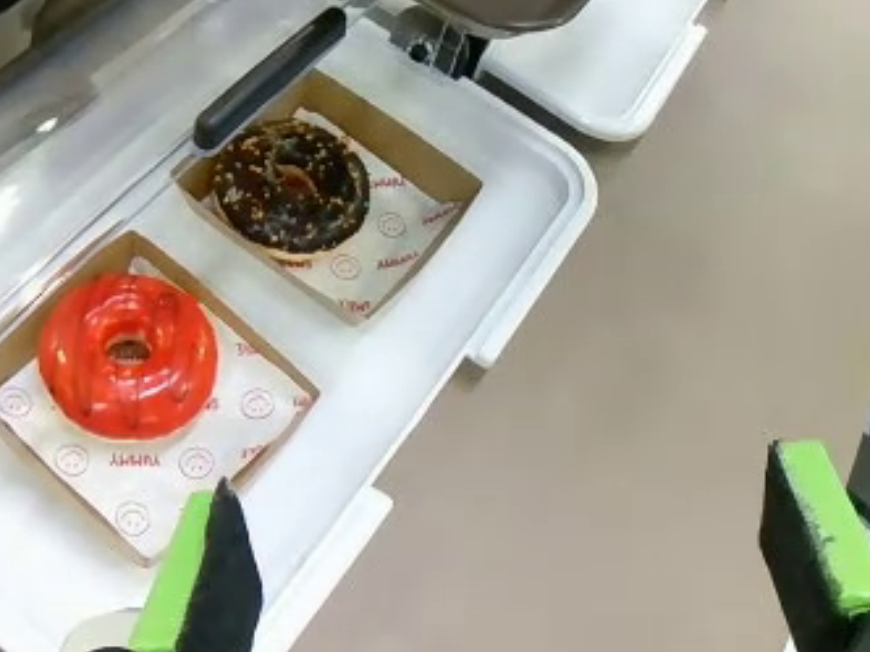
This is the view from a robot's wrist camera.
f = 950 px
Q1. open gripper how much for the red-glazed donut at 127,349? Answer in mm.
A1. around 95 millimetres

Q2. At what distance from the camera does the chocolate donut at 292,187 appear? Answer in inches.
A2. around 23.4 inches

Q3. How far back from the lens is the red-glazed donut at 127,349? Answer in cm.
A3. around 49.7 centimetres

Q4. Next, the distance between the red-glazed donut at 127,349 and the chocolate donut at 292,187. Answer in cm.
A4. around 15.5 centimetres

